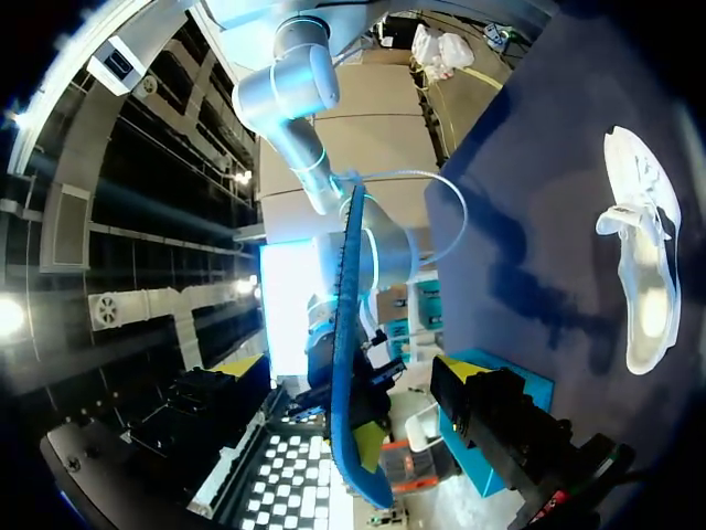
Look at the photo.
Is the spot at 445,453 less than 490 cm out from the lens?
Yes.
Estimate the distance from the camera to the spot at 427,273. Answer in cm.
190 cm.
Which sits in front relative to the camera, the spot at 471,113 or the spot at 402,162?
The spot at 471,113.
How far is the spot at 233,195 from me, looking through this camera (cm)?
597 cm.
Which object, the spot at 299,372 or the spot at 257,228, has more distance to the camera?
The spot at 257,228.
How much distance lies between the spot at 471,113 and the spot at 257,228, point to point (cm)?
606 cm.
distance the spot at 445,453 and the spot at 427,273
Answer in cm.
262 cm.
